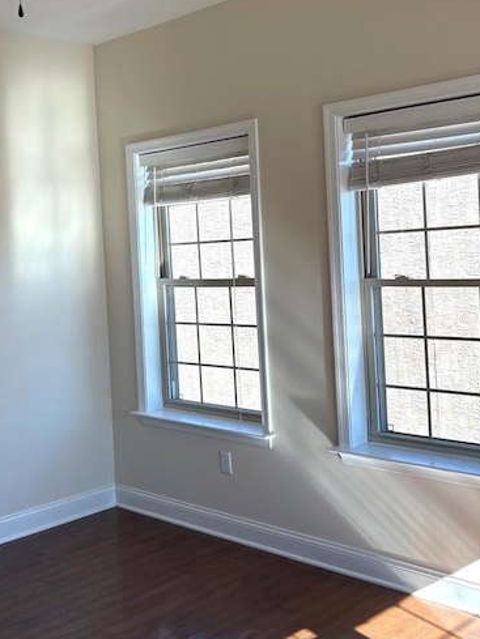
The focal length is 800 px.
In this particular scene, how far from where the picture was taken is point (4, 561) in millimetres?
4060

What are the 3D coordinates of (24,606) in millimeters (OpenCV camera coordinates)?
(-943, 1248, 3544)

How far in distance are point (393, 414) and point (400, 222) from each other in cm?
86

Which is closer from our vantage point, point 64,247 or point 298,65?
point 298,65

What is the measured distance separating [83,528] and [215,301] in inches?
57.4

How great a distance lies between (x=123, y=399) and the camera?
187 inches

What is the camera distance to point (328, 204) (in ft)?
11.8

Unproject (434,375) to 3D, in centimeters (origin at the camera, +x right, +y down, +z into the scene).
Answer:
(83, 23, 348)

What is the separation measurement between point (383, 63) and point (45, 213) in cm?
209

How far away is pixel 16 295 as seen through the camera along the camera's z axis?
14.2ft

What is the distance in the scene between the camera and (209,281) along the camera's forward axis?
4327 millimetres

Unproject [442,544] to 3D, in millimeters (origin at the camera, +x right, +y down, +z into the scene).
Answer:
(823, 911, 3397)

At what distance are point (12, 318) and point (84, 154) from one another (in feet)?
3.49

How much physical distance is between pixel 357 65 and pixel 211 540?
2.47 m

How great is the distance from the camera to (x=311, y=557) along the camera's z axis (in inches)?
152

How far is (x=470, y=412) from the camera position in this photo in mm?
3390

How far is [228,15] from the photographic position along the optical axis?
12.8ft

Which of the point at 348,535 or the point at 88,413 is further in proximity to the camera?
the point at 88,413

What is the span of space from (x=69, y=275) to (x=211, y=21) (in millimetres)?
1639

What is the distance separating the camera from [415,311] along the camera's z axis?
351 centimetres

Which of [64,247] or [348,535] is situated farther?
[64,247]
